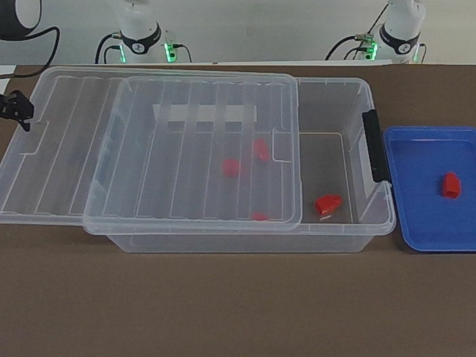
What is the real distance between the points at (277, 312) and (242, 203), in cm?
24.3
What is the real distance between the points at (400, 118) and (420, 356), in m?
0.590
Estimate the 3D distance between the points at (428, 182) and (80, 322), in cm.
82.3
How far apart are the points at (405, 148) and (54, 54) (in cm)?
167.4
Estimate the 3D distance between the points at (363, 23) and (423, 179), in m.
1.095
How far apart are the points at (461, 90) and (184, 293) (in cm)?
92.3
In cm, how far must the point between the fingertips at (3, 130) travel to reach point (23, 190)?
16.4
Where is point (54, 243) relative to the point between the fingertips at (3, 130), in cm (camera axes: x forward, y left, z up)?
5.8, -7.5, -24.6
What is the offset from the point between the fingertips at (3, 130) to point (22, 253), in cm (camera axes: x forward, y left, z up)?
4.1, -1.6, -26.4
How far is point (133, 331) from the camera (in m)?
0.814
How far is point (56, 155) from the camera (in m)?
0.836
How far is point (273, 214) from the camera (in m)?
0.770
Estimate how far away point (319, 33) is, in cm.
194.6
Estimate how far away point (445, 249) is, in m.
0.898
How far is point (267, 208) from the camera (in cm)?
77.9
